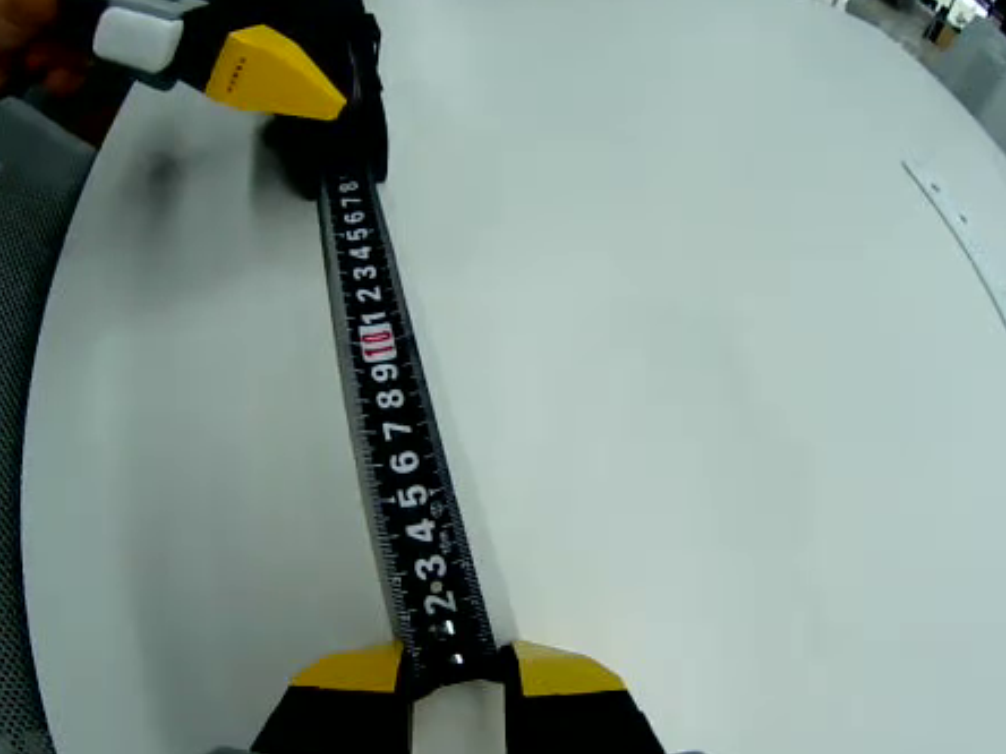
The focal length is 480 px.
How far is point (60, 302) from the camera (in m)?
0.186
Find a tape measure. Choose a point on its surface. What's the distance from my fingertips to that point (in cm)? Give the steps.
Where the fingertips would meet: pixel (462, 640), depth ≈ 12.5 cm
Tape measure: pixel (415, 524), depth ≈ 12.7 cm
Forward = object depth - fingertip depth = 12.7 - 12.5 = 0.2 cm
Right of the fingertips ≈ -1.3 cm
Down from the fingertips ≈ -3.4 cm
Total distance = √(forward² + right² + down²) = √(0.2² + (-1.3)² + (-3.4)²) = 3.6 cm
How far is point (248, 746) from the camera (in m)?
0.118
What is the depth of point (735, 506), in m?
0.137
